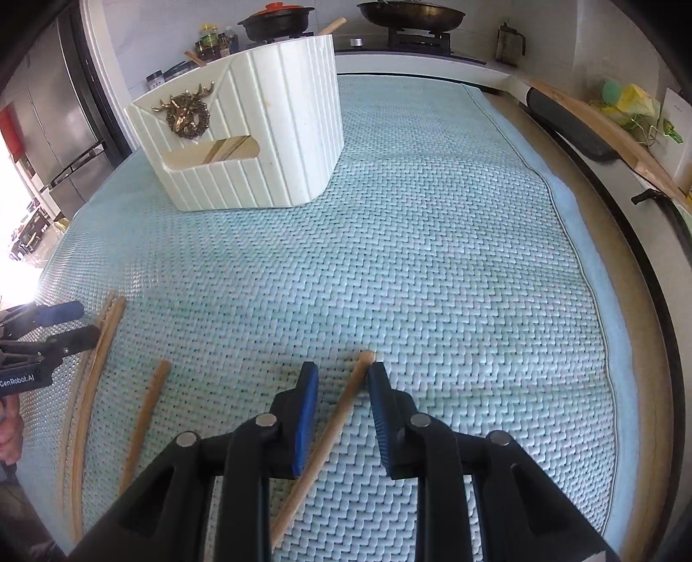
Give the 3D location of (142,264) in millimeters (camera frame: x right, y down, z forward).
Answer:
(-177, -31, 185)

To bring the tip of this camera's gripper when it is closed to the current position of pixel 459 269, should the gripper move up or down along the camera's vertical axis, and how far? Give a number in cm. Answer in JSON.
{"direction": "up", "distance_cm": 5.5}

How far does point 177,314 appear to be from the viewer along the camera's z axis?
0.501 feet

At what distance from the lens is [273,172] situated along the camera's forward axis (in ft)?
0.54

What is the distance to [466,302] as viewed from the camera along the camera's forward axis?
14.0cm

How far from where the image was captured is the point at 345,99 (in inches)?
13.12

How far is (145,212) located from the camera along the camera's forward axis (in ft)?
0.76

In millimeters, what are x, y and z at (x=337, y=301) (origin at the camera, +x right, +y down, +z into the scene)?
(-2, 1, 148)

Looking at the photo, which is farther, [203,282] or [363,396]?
[203,282]

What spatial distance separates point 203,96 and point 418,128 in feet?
0.80

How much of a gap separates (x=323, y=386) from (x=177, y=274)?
0.446 ft

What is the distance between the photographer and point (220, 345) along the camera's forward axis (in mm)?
140

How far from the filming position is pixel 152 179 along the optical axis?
27.6 centimetres

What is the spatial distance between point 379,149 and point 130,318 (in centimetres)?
27.0

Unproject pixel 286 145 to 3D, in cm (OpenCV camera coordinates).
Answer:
(-3.5, -9.8, 14.7)

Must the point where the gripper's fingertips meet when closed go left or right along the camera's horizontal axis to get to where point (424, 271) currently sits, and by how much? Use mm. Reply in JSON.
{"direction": "right", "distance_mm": 48}

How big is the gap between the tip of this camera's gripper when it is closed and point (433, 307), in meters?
0.06

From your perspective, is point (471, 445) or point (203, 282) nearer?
point (471, 445)

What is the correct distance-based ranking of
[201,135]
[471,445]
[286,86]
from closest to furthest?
[471,445]
[286,86]
[201,135]

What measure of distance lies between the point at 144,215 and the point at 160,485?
0.29 meters

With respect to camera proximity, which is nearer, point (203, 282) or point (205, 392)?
point (205, 392)

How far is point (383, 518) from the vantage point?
8.8 cm

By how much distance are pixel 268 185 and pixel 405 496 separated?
0.21 m

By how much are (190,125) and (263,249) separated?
10.6 centimetres

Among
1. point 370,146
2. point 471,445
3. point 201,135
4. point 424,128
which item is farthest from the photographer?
point 424,128

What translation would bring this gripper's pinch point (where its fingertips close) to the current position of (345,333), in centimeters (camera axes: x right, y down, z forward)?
(0.1, -1.9, 0.9)

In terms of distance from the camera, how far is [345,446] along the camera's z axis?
10.8 centimetres
